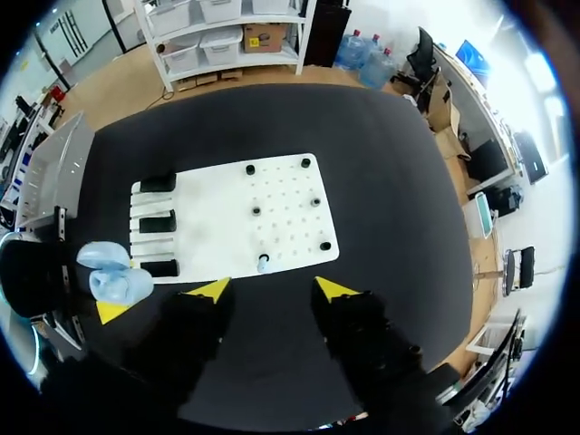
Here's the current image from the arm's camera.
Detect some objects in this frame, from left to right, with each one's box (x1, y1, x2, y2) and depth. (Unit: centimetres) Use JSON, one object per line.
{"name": "white pegboard", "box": [130, 154, 339, 284], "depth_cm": 24.6}
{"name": "white shelf", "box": [169, 41, 298, 82], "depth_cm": 123.5}
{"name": "light blue plastic object", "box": [359, 49, 397, 90], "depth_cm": 116.6}

